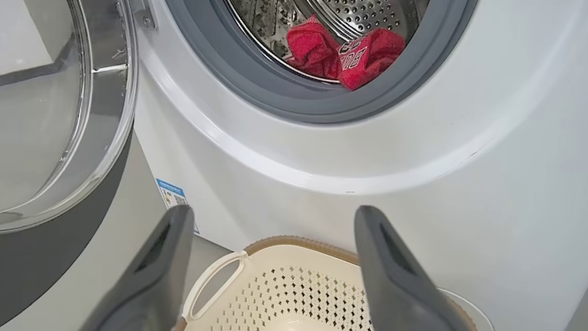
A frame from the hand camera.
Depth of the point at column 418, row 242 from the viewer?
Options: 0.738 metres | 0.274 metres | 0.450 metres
0.450 metres
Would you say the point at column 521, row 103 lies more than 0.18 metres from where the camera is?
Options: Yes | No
Yes
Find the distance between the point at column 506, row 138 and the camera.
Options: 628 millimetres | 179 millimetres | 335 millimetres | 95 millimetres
335 millimetres
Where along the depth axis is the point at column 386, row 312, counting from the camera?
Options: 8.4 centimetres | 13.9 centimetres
8.4 centimetres
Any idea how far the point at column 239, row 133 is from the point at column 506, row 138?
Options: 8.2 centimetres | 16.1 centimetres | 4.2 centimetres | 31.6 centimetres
31.6 centimetres
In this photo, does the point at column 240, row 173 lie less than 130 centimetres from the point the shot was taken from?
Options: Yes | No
Yes
